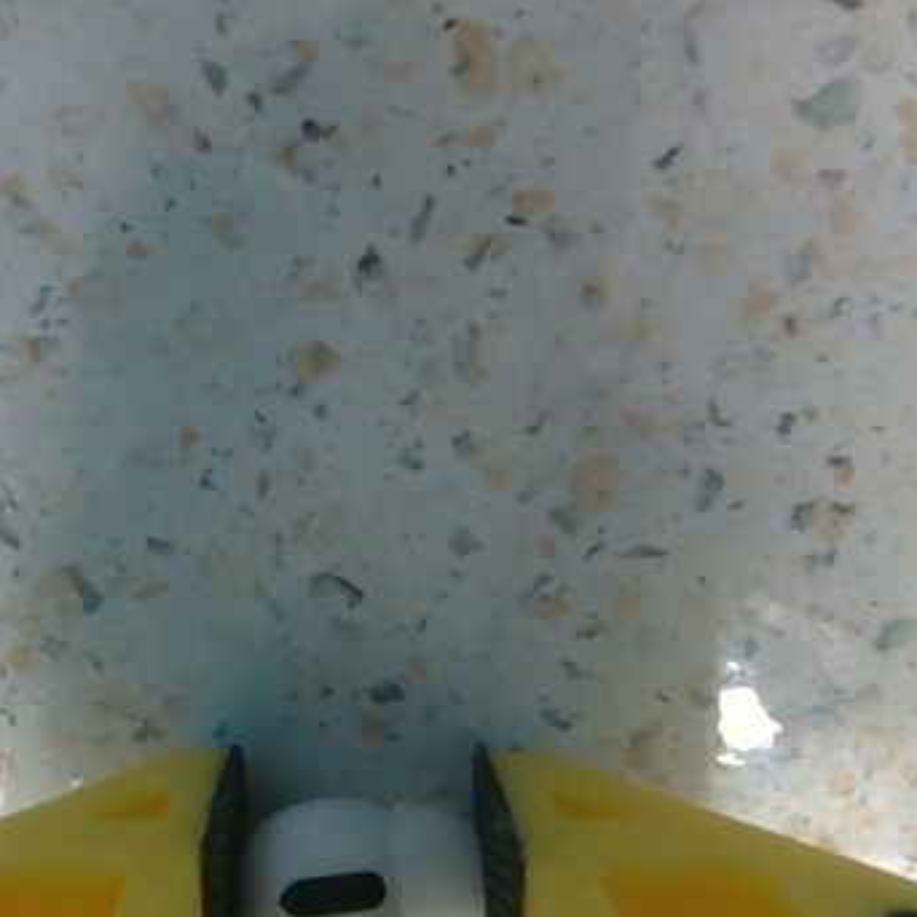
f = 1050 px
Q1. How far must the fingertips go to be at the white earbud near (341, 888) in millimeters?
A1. Around 10 mm to the white earbud near (341, 888).

